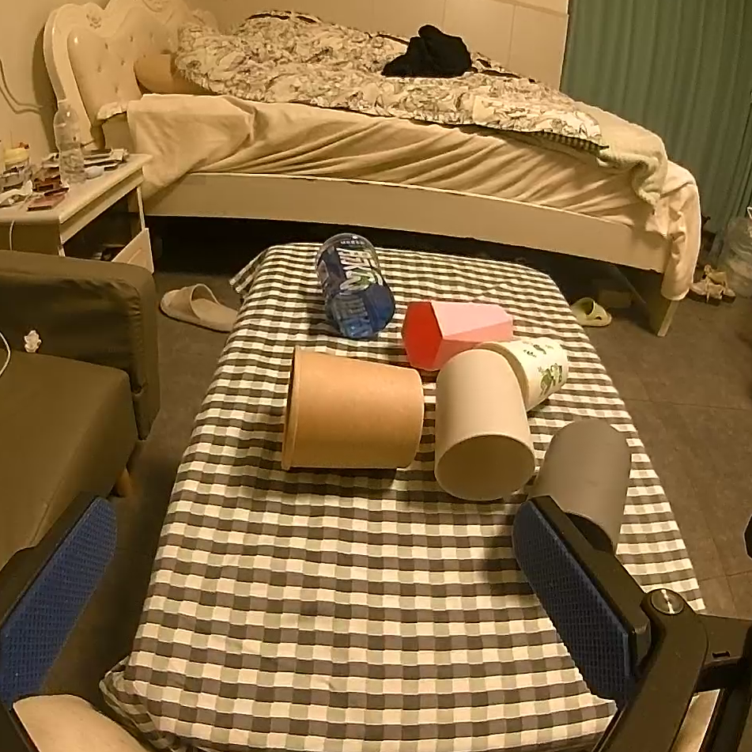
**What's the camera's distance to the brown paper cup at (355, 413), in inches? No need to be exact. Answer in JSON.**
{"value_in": 12}

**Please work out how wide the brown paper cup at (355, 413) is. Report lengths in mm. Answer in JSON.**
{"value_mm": 91}

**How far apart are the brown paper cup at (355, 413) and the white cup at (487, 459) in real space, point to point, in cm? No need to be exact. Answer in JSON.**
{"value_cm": 10}

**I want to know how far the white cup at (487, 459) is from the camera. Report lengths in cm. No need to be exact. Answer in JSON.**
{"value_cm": 31}

